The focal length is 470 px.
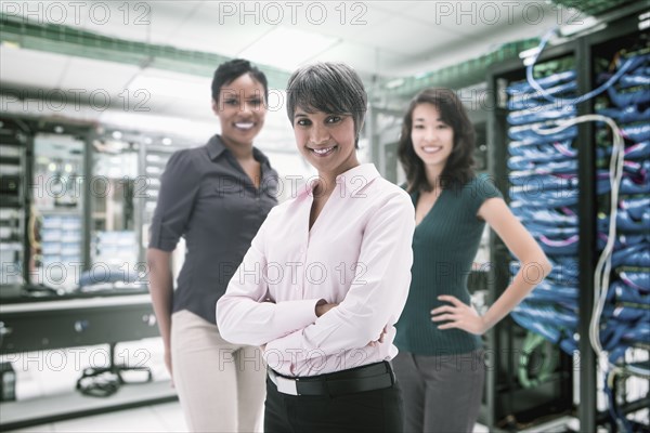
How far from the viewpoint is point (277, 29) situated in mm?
2812

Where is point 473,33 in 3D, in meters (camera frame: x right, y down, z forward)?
(1.18, -1.46, 3.74)

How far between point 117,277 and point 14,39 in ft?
5.75

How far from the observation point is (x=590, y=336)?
227cm

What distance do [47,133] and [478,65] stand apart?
5227 millimetres

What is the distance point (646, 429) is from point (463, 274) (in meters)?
2.10

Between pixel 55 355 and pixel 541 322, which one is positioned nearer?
pixel 541 322

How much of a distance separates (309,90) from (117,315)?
3393 mm

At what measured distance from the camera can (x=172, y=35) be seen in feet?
12.4

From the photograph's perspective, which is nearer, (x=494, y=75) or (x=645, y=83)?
(x=645, y=83)

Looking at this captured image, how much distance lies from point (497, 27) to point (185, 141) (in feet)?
13.4

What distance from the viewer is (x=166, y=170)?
1147 millimetres

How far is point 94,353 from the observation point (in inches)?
163

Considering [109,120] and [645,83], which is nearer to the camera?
[645,83]

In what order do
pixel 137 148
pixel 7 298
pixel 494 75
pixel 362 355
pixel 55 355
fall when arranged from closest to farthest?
pixel 362 355
pixel 494 75
pixel 7 298
pixel 55 355
pixel 137 148

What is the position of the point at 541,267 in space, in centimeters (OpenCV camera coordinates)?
(61, 15, 133)

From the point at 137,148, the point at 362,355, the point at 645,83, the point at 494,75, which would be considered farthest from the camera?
the point at 137,148

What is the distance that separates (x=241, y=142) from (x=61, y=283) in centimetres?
390

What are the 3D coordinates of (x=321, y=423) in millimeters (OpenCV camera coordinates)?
(-6, 352, 800)

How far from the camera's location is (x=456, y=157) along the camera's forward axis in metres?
1.25

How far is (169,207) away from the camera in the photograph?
1123 millimetres

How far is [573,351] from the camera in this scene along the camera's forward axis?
249cm

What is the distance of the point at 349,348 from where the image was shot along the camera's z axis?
72 cm
